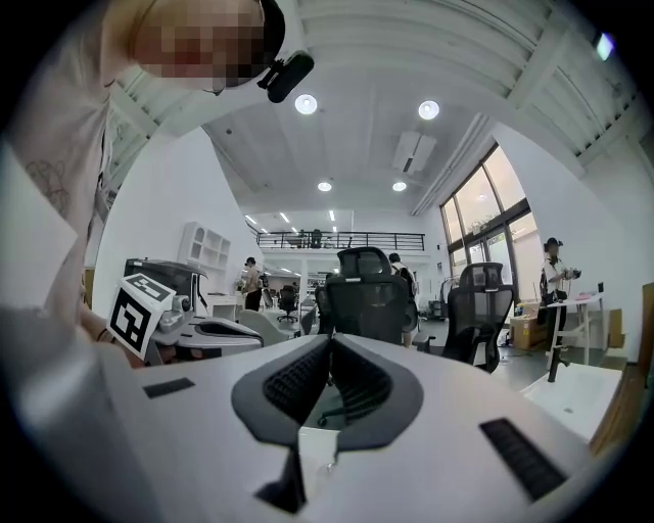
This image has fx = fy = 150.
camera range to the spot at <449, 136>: 2.82 m
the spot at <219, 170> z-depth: 2.48 m
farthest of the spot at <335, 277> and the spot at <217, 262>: The spot at <217, 262>
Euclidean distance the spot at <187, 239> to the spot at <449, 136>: 6.25 m
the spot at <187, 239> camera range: 1.93 m
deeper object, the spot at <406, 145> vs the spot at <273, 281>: The spot at <273, 281>
